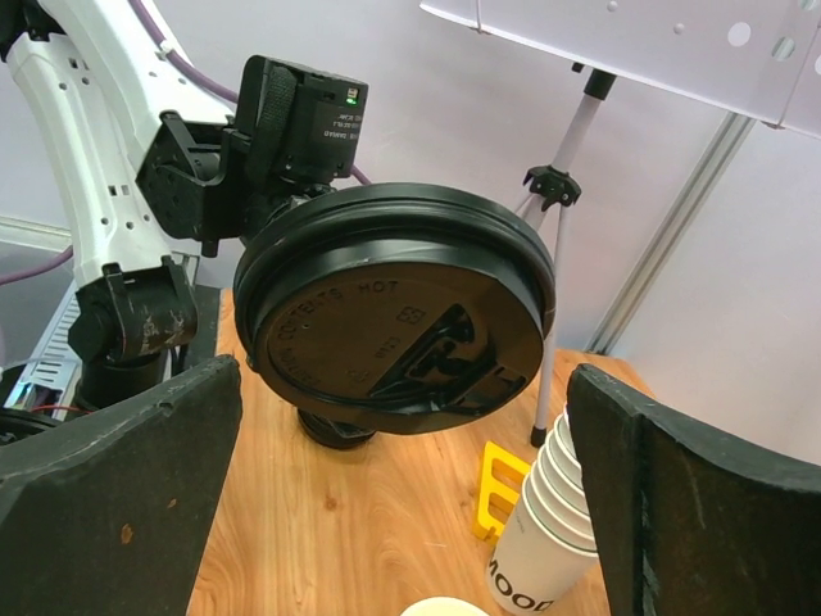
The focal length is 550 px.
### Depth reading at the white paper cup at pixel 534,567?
roughly 44.5 cm

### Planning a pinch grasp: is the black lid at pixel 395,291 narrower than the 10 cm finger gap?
yes

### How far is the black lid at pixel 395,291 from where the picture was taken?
roughly 12.8 cm

